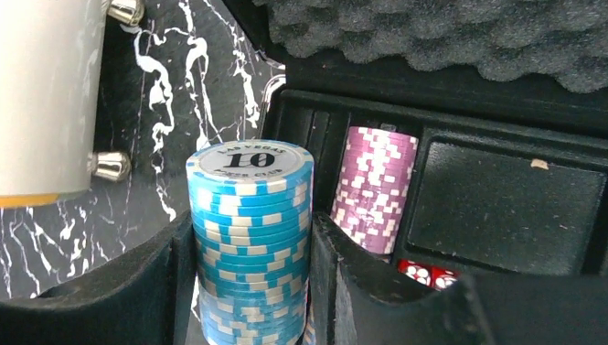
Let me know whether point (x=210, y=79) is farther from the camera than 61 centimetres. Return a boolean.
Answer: false
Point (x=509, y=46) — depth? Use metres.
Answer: 0.179 metres, roughly.
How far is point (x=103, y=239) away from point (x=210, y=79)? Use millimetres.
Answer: roughly 166 millimetres
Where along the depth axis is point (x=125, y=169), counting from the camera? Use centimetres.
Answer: Estimated at 30.7 centimetres.
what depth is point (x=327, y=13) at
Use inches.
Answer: Estimated at 7.9 inches.
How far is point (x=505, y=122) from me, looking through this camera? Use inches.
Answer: 8.4 inches from the camera.
